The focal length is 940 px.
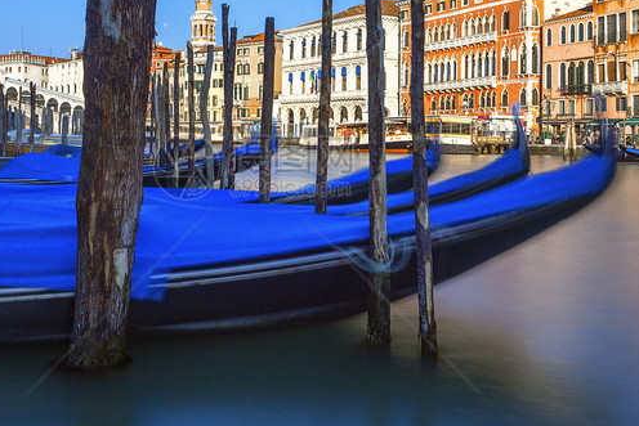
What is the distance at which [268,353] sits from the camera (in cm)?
427

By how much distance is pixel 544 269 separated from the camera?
7.32 metres

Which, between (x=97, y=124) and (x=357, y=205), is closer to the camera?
(x=97, y=124)

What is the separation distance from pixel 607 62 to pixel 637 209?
68.8 ft

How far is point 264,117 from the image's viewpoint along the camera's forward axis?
8.45m

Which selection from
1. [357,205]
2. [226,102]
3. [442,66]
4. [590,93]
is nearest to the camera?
[357,205]

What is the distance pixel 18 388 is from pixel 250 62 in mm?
51585

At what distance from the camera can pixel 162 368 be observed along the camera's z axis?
3935 millimetres

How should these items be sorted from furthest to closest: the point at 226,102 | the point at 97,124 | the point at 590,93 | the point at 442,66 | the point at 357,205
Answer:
the point at 442,66
the point at 590,93
the point at 226,102
the point at 357,205
the point at 97,124

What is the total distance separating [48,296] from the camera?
12.5ft

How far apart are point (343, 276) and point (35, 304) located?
1.39m

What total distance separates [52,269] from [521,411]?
1934mm

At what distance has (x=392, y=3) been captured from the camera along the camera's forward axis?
149 ft

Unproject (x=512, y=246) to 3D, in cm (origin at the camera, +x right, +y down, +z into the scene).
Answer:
(92, 16, 457)

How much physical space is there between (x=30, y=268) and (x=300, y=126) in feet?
131

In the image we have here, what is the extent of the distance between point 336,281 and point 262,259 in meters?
0.40

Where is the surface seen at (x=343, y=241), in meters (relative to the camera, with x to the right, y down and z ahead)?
(0.11, 0.13, 4.29)

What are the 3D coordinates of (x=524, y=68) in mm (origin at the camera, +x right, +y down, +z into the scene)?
(7784, -5495, 36099)

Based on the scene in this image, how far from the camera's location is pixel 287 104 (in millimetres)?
50657

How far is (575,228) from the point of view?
10.3 m

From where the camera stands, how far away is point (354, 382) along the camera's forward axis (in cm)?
393

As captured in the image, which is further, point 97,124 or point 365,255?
point 365,255
